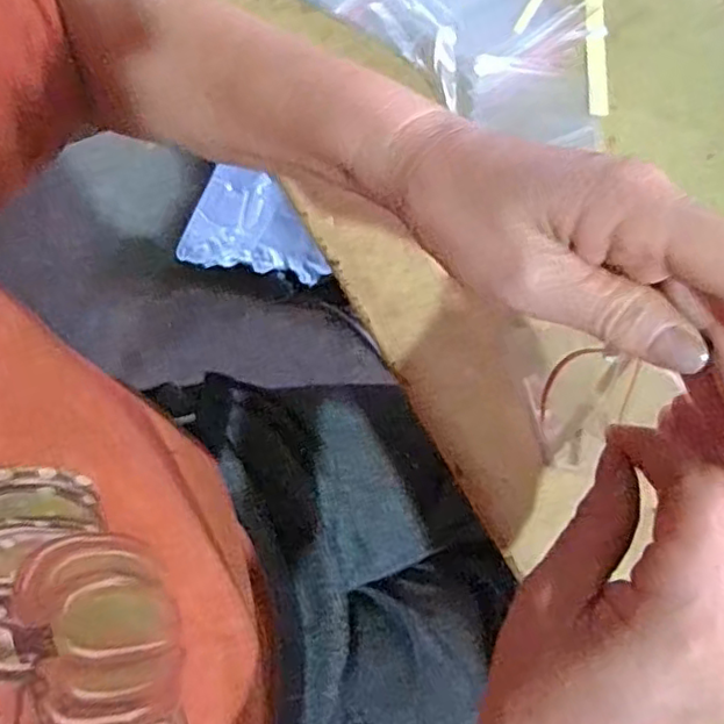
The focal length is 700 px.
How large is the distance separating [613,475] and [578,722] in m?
0.076

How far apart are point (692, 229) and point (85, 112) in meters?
0.265

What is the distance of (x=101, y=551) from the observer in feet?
0.987

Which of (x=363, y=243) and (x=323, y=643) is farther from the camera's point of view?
(x=323, y=643)

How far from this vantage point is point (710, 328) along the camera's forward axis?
208mm

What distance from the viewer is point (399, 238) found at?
1.243ft

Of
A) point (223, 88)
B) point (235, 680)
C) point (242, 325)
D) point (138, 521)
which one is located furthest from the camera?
point (242, 325)

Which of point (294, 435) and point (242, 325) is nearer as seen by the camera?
point (294, 435)

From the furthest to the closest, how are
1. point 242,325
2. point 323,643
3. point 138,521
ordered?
point 242,325 > point 323,643 > point 138,521

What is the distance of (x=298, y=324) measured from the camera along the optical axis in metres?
1.150

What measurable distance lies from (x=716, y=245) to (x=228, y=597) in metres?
0.285

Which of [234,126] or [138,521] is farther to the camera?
[138,521]

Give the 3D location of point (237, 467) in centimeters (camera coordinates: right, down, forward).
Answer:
(-8.2, 6.8, 47.6)

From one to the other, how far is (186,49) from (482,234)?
15.6 centimetres

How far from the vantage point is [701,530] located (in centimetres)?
20.3

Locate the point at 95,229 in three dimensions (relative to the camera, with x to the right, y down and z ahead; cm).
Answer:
(-45.7, -23.1, 119.9)

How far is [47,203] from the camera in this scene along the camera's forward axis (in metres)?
1.207

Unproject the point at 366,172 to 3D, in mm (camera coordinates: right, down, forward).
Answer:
(2, -67, 243)

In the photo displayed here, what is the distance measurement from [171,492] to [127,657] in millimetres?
71

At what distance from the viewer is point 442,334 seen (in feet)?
1.208

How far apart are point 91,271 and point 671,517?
1139 mm

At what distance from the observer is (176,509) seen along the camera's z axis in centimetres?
34.0

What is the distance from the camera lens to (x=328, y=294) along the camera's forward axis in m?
1.142
